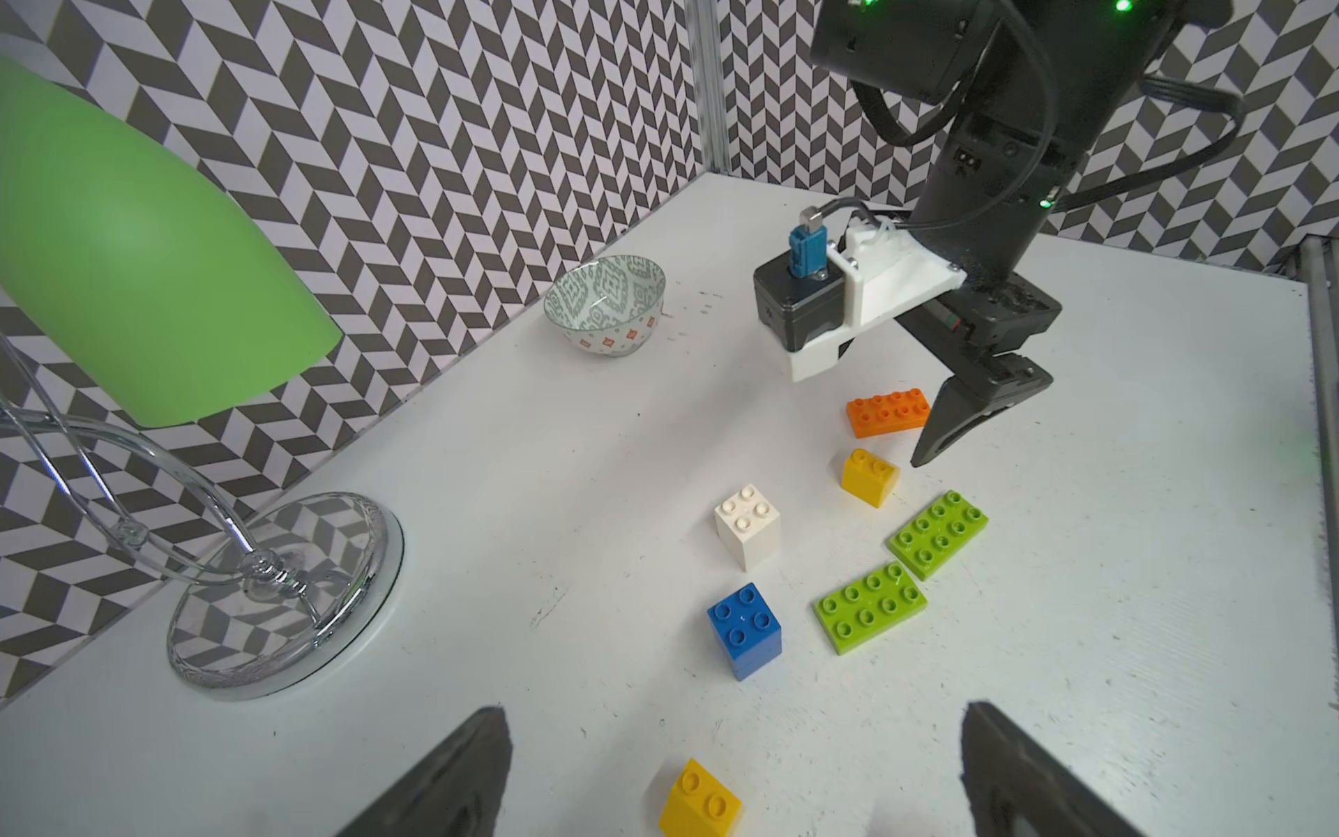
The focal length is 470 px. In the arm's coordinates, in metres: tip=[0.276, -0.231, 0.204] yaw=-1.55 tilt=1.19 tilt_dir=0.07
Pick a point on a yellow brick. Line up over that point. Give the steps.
Yellow brick: at (699, 801)
Spot straight below the gripper: (755, 814)
Error right in the picture ≈ -0.025 m
Error up in the picture ≈ 0.004 m
Picture right, in the arm's axes = (cos(yaw), sin(yaw)) = (cos(-1.55), sin(-1.55)) = (0.021, -1.000)
Picture up, in the arm's axes = (-sin(yaw), cos(yaw)) = (1.000, 0.021)
Move = error right * picture right + error up * picture up = -0.025 * (0.021, -1.000) + 0.004 * (1.000, 0.021) = (0.003, 0.025) m
Goal = tip + move = (0.276, -0.231) + (0.003, 0.025) = (0.279, -0.206) m
Length of the move = sqrt(0.003^2 + 0.025^2) = 0.025 m
Lined up already (within 0.02 m)? 0.025 >= 0.02, so no
